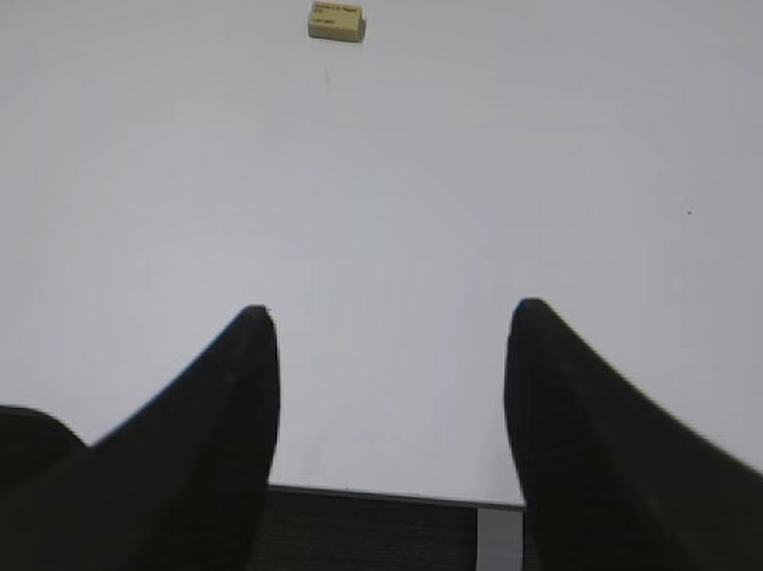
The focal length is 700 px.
(1) need to line the fingers up with the eraser at pixel (333, 20), which way, left or right?
Solution: left
(2) How far is the eraser at pixel (333, 20) in front of your fingers, counting only the gripper's forward direction in inches? Digits only.
Solution: 13.6
